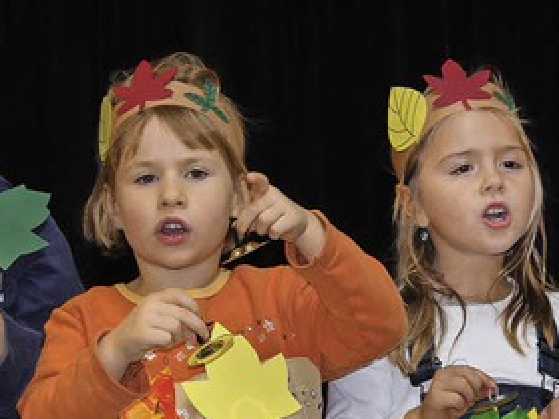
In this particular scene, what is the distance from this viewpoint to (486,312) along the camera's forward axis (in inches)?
101

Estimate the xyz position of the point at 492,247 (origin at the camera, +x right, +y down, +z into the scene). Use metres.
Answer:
(0.34, 0.06, 2.54)

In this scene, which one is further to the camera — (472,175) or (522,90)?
(522,90)

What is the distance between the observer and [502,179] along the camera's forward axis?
2545 millimetres

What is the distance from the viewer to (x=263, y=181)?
2.09 meters

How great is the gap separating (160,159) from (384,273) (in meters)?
0.36

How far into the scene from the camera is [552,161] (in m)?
5.47

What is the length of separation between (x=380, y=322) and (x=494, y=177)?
1.37 ft

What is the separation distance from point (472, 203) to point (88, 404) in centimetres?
76

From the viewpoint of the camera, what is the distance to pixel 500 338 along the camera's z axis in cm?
252

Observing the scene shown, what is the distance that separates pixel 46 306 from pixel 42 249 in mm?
87

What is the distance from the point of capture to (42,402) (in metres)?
2.16

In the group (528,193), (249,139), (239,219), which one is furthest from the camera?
(249,139)

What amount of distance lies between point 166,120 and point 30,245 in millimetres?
263

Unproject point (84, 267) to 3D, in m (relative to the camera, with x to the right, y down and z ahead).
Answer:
(-0.59, 0.18, 4.93)

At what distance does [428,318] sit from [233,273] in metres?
0.34

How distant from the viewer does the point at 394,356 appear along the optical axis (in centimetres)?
250

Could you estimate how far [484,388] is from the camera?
229 cm

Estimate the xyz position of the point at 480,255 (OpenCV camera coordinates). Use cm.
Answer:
(33, 7, 262)

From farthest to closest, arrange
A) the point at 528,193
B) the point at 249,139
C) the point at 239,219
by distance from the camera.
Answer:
the point at 249,139
the point at 528,193
the point at 239,219

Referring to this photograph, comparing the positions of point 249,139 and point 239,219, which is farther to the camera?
point 249,139

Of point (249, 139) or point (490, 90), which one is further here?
point (249, 139)

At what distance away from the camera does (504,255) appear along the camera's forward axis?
267 centimetres
